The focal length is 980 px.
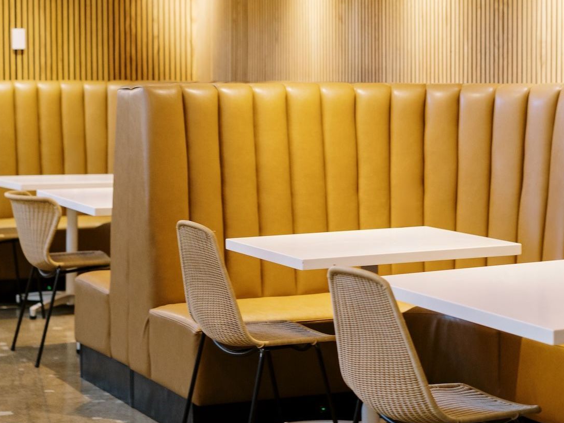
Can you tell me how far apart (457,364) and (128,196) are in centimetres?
158

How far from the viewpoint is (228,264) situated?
431 cm

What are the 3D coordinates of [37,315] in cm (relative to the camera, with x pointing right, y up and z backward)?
(-158, -67, -630)

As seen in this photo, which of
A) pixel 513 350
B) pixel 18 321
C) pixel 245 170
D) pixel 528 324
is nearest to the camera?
pixel 528 324

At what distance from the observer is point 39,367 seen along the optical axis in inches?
196

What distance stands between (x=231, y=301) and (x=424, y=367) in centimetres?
127

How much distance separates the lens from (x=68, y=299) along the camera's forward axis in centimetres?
635

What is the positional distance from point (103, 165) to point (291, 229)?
3119mm

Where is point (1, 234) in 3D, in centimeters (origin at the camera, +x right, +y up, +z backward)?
(-180, -15, -627)

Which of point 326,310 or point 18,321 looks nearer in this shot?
point 326,310

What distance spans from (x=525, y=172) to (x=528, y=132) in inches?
6.8

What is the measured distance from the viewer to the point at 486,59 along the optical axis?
15.4 ft

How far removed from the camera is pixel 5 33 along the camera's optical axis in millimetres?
7581

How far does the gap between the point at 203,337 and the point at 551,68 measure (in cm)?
199

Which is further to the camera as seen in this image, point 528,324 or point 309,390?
point 309,390

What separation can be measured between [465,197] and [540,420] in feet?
4.24

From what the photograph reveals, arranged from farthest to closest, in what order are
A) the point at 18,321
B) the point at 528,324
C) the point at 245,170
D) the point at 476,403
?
the point at 18,321 > the point at 245,170 > the point at 476,403 > the point at 528,324

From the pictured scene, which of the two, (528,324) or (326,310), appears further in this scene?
(326,310)

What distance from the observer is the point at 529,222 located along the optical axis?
426 centimetres

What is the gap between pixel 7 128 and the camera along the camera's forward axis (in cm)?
696

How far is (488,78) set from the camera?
15.4 feet

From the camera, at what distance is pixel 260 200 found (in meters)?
4.43

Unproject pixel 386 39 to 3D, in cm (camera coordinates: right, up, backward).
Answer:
(59, 96, -546)
